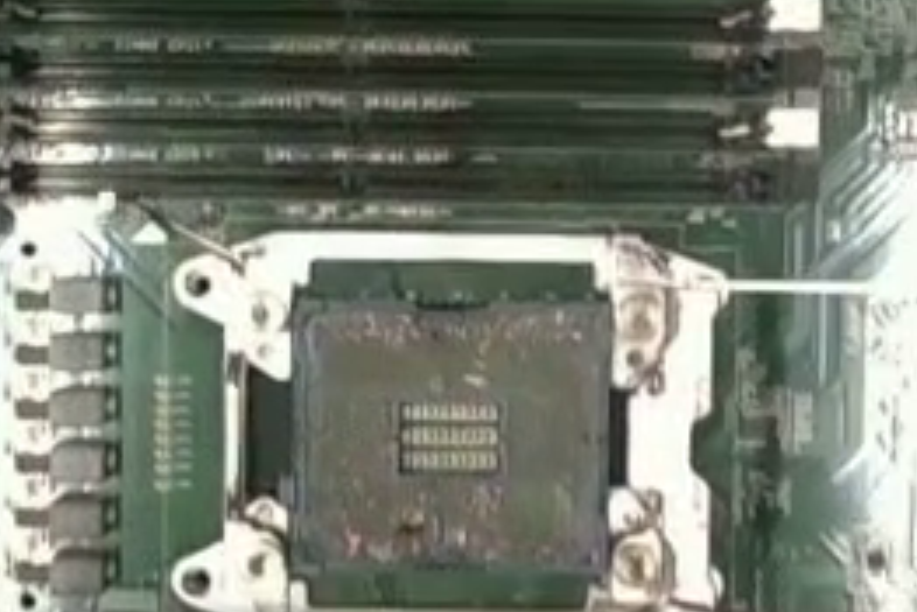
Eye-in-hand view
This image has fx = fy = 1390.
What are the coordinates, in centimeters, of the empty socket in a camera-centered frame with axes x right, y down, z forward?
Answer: (0.1, 2.5, 26.0)
